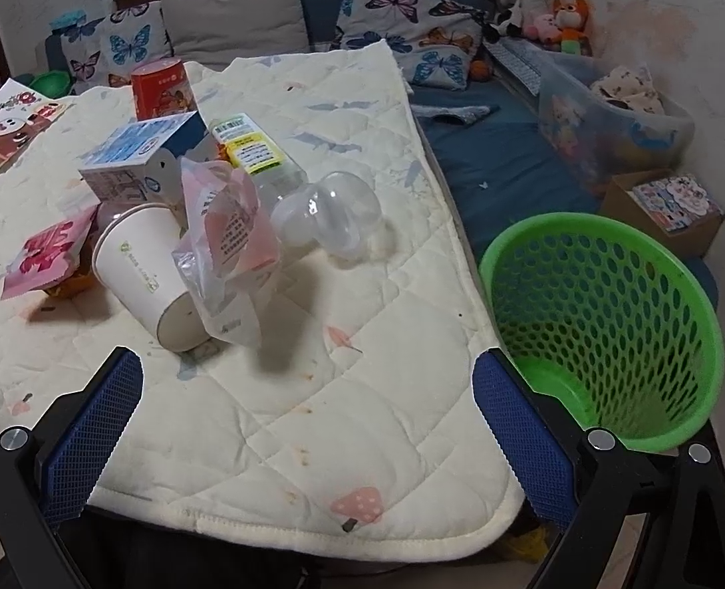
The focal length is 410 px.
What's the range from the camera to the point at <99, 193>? 28.3 centimeters
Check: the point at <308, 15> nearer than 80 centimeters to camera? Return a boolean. False
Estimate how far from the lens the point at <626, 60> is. 91.0 centimeters
